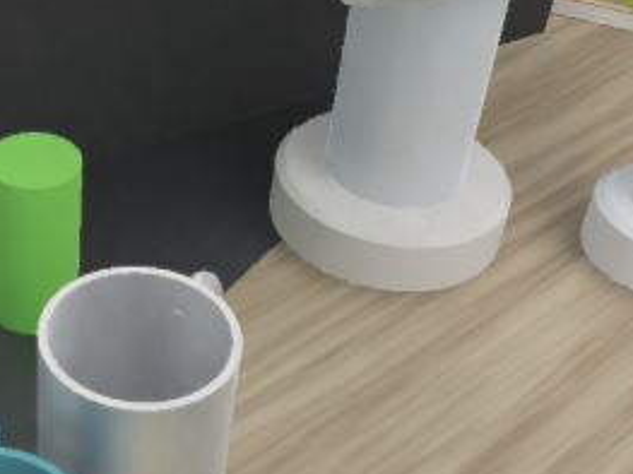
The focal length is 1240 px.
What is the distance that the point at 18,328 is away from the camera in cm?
55.1

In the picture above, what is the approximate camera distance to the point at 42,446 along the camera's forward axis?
0.437 meters

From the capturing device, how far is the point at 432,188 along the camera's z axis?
602mm

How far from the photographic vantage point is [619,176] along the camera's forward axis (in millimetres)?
654

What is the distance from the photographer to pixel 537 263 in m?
0.647

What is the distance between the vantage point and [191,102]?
2.227 feet
